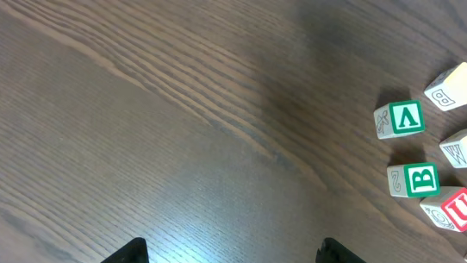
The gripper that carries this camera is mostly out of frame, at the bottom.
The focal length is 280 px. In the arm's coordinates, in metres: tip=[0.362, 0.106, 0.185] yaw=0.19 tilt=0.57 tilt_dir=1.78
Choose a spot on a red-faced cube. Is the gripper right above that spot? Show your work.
Red-faced cube: at (453, 209)
Spot straight below the gripper: (231, 211)
Offset right in the image ≈ 0.202 m
Offset up in the image ≈ 0.005 m
Image right, in the arm's axes = (cos(yaw), sin(yaw)) = (cos(0.19), sin(0.19)) = (0.982, 0.189)
Image up, in the arm's axes = (-sin(yaw), cos(yaw)) = (-0.189, 0.982)
Move = offset right × image right + offset up × image up = 0.202 × (0.982, 0.189) + 0.005 × (-0.189, 0.982) = (0.197, 0.043) m
New position = tip + move = (0.362, 0.106) + (0.197, 0.043) = (0.559, 0.149) m
Length of the move = √(0.197² + 0.043²) = 0.202 m
Lined up (within 0.02 m)? 0.202 ≥ 0.02, so no
